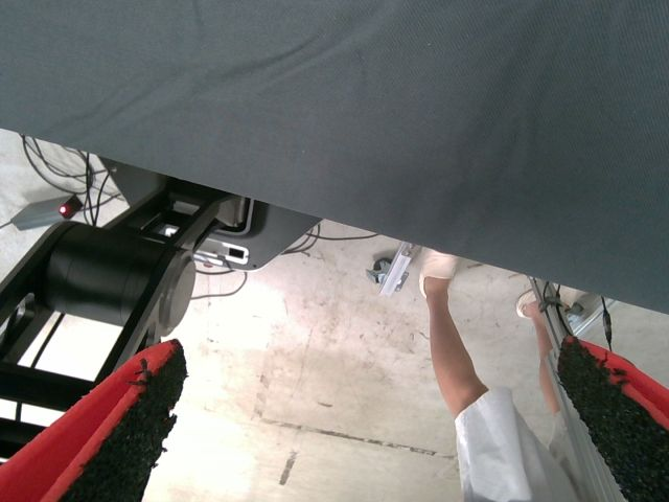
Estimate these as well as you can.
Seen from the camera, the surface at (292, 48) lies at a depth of 18.0cm.
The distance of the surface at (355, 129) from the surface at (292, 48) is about 4.7cm.
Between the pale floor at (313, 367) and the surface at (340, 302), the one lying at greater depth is the pale floor at (313, 367).
